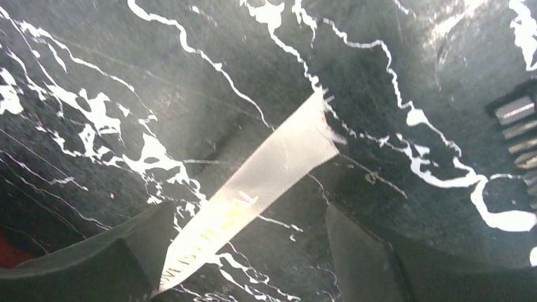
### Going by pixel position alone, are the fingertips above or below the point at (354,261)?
Above.

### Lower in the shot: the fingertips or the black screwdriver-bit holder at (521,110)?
The fingertips.

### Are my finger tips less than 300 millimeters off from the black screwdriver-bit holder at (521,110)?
Yes.

